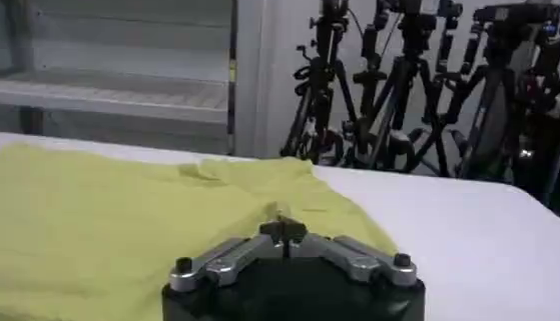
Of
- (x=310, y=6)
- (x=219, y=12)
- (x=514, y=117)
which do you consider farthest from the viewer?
(x=310, y=6)

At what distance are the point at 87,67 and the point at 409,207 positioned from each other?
1.343 metres

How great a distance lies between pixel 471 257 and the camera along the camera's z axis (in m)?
0.331

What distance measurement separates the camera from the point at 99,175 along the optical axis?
41.9 centimetres

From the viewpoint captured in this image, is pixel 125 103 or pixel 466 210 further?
pixel 125 103

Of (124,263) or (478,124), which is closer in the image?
(124,263)

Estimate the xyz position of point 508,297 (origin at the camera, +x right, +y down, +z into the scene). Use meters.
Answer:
(0.196, 0.118, 0.285)

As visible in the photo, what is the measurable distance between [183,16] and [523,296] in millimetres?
1249

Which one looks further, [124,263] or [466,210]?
[466,210]

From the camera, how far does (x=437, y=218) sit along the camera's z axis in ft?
1.293

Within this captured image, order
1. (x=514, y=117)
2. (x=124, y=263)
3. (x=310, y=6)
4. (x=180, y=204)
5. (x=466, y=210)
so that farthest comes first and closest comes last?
(x=310, y=6), (x=514, y=117), (x=466, y=210), (x=180, y=204), (x=124, y=263)

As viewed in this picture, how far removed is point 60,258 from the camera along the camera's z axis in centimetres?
28.0

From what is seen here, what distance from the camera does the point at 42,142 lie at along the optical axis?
19.89 inches

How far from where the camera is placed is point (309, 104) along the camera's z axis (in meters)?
1.024

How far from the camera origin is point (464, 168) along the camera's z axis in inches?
39.93

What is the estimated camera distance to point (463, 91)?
114.1 cm

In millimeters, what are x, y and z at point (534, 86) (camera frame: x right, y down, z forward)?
(685, -199, 895)

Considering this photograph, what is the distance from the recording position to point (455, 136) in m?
1.210

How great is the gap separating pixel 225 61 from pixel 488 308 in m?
1.154

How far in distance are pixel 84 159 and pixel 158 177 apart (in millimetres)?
119

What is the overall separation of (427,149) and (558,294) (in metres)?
0.954

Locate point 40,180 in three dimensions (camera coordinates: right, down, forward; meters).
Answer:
(-0.291, 0.024, 0.394)

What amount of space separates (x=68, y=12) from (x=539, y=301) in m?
1.540
